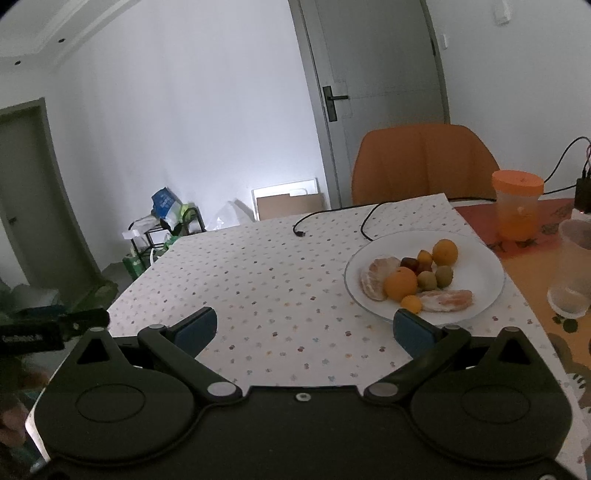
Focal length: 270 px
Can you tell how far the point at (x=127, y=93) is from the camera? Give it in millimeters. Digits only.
1613

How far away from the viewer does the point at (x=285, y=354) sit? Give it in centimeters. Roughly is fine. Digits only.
29

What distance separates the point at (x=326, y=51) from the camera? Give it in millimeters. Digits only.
1393

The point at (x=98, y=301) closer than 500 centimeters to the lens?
yes

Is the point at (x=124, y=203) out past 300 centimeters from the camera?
no

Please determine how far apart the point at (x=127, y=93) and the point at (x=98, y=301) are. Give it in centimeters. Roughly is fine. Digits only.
179

